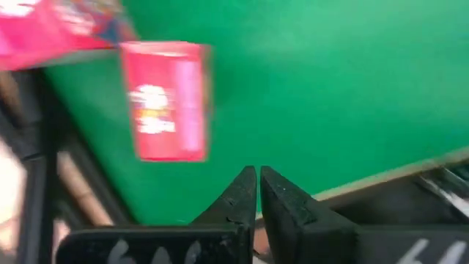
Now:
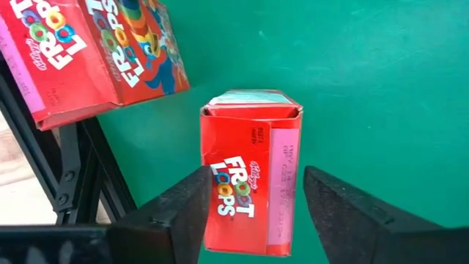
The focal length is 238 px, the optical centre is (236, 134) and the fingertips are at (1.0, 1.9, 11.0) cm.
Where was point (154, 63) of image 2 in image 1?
[101, 19]
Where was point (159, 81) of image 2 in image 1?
[111, 34]
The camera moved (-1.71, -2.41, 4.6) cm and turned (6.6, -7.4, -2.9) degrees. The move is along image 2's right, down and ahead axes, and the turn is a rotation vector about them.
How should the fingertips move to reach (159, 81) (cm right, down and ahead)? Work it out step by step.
Match in image 1: (111, 34)
Lens distortion: small
Corrected for the turn = (111, 34) rotated by (-6.6, 7.4, 2.9) degrees = (156, 64)
Disparity in y = 64 − 81 = -17 px
Pixels from centre = 64 − 134 = -70 px
Depth = (focal length × move down − pixels from centre × move ahead) ÷ disparity = (238 × (-2.41) − (-70) × 4.6) ÷ (-17) = (-573.58 − (-322)) ÷ (-17) = -251.58 ÷ (-17) = 14.8 cm
Right of the camera = (x − centre x) × depth ÷ focal length = (159 − 236) × 14.8 ÷ 238 = -4.8 cm
Down from the camera = (y − centre y) × depth ÷ focal length = (81 − 134) × 14.8 ÷ 238 = -3.3 cm
From the fingertips = (right, down, depth) − fingertips = (-4.8, -3.3, 14.8) − (1.0, 1.9, 11.0) = (-5.8, -5.2, 3.8) cm
Would the fingertips close on that exact spot? no
